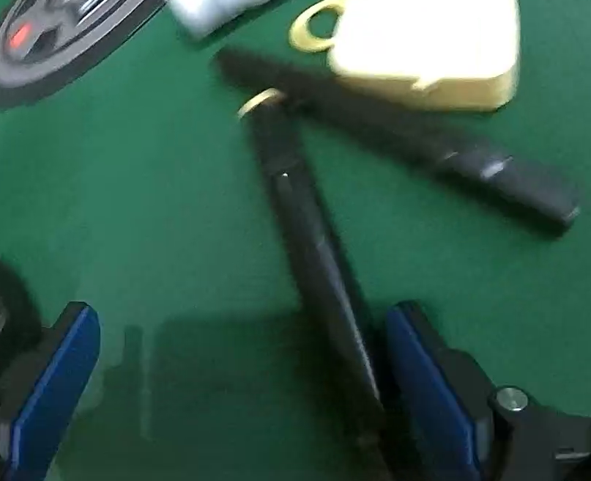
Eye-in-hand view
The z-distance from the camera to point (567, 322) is 3.9 inches.
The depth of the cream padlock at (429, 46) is 4.6 inches.
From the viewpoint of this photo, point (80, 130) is 7.2 inches away.
